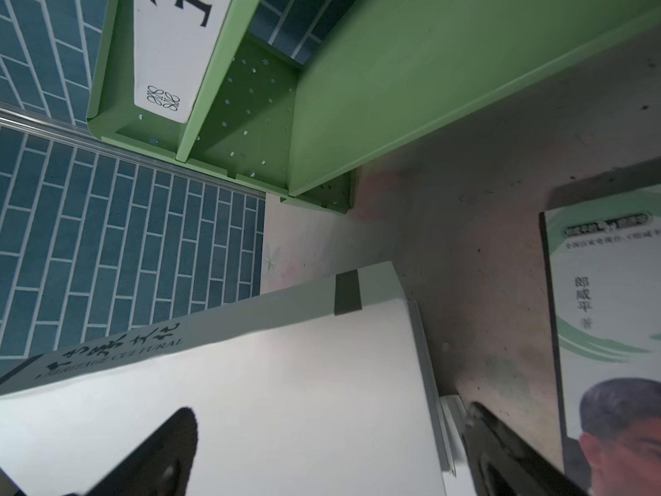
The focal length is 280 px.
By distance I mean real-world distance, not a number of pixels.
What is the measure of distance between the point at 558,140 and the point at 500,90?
127 millimetres

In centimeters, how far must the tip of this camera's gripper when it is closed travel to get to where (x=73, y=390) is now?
15.4

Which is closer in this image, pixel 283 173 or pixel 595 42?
pixel 595 42

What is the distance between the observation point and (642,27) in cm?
13.8

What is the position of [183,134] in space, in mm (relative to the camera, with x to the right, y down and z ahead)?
(-146, -104, 280)

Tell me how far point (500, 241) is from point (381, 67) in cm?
20.1

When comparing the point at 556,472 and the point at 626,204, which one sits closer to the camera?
the point at 556,472

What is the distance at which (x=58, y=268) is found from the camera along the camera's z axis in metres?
0.59

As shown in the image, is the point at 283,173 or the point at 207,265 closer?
the point at 283,173

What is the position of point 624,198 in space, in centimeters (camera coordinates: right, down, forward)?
(19.6, -3.1, 19.2)

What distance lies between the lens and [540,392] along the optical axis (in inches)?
9.36

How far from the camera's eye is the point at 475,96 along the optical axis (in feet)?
0.64

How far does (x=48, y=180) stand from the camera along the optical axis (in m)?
0.62

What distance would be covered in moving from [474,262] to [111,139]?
0.41 m

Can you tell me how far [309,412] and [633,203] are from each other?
239 millimetres

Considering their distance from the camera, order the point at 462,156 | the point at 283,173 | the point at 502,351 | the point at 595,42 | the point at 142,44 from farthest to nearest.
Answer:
the point at 283,173 > the point at 462,156 > the point at 502,351 > the point at 142,44 > the point at 595,42

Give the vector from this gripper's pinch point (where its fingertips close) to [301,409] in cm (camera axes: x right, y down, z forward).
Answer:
(-1.1, 1.8, 3.9)

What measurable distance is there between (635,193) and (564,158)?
0.08 meters

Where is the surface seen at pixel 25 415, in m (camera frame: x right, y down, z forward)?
(-0.177, 0.090, 0.155)

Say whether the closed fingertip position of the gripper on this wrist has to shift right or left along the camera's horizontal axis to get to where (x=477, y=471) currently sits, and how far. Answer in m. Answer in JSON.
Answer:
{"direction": "right", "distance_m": 0.047}

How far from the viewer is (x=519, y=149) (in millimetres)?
288

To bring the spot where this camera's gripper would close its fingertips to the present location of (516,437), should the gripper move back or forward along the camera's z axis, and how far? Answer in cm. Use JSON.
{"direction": "back", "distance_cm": 1.7}

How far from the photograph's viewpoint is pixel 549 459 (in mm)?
225

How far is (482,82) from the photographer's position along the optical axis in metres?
0.19

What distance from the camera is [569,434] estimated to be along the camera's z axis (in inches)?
7.62

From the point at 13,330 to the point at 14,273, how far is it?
107mm

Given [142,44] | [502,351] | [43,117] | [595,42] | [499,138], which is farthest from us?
[43,117]
